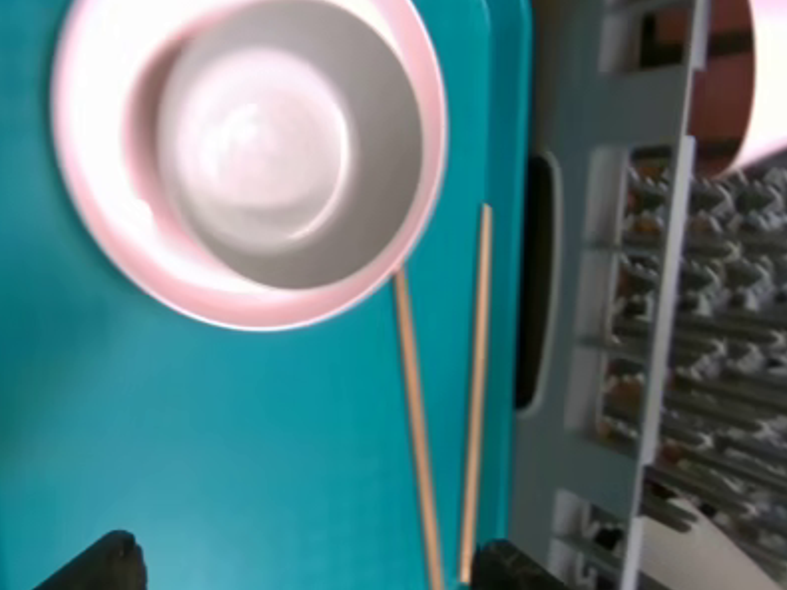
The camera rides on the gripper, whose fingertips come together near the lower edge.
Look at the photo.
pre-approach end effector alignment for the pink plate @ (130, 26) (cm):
left 7.7 and up 6.9
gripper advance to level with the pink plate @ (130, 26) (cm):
23.3
